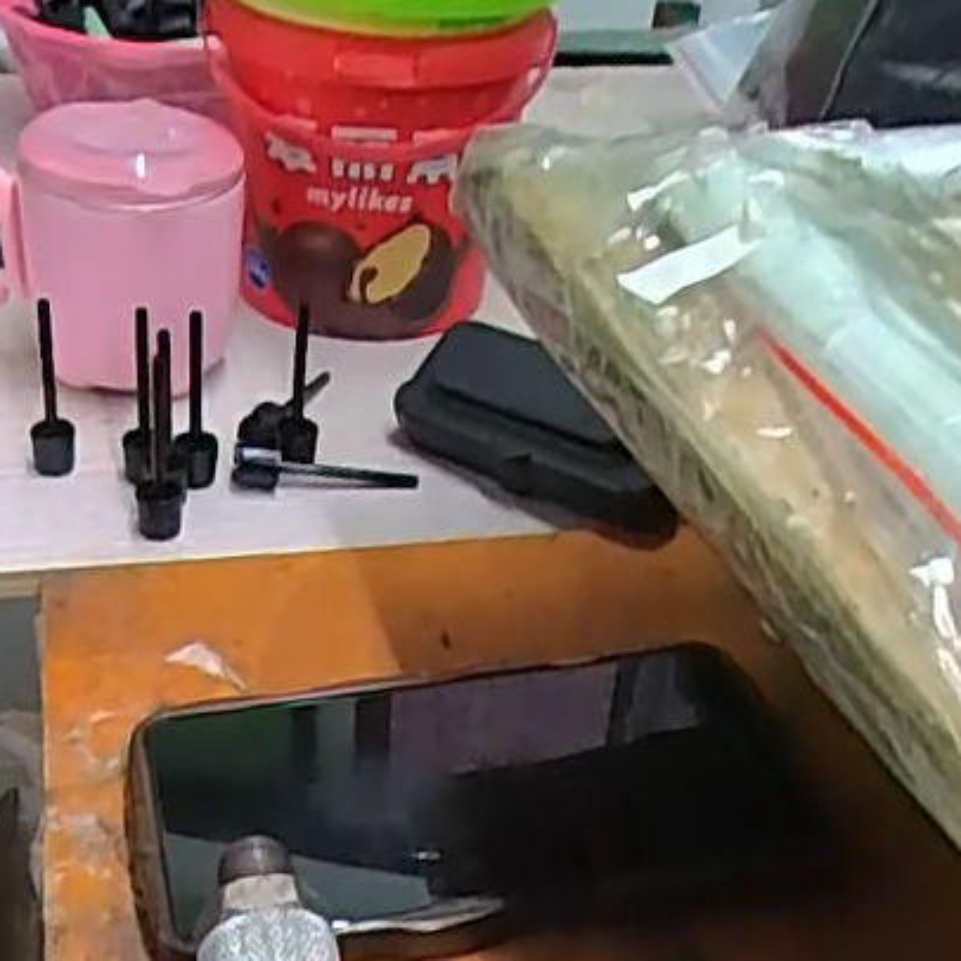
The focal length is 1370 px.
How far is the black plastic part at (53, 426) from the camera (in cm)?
46.2
